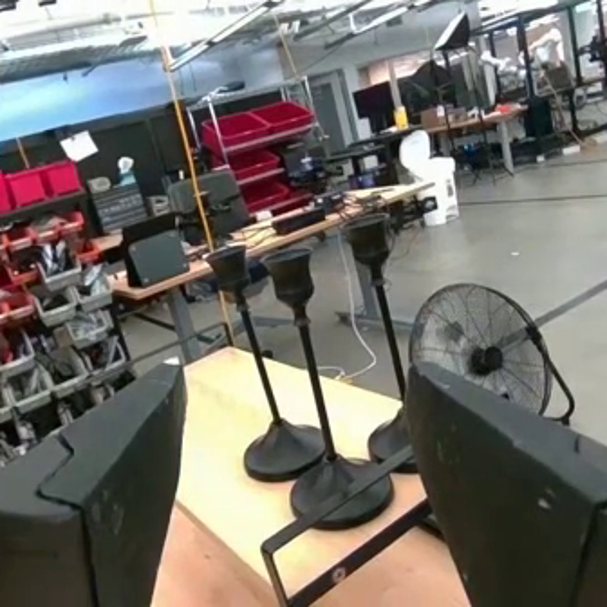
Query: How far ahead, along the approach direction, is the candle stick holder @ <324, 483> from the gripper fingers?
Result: around 22.0 cm
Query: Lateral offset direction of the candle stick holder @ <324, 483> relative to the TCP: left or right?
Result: right
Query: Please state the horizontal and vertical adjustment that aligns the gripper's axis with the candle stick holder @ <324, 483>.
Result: right by 4.7 cm, then down by 20.1 cm
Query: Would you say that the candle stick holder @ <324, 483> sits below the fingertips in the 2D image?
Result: yes
